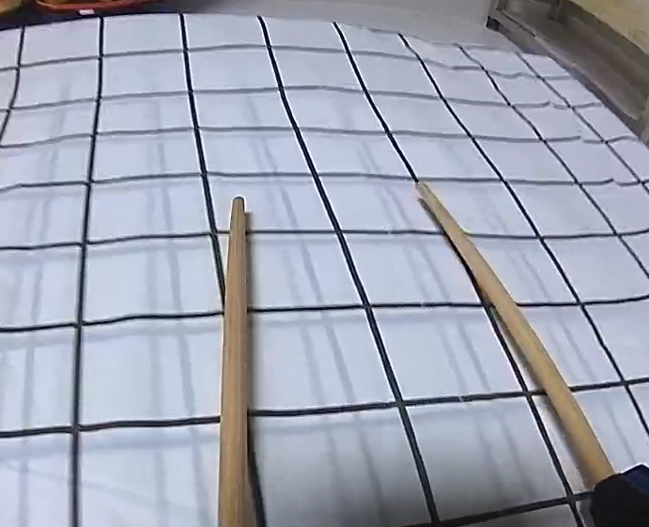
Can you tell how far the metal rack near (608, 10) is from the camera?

36.4 cm

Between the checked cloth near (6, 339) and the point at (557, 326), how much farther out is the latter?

4.8 cm

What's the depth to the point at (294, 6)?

43.9 cm

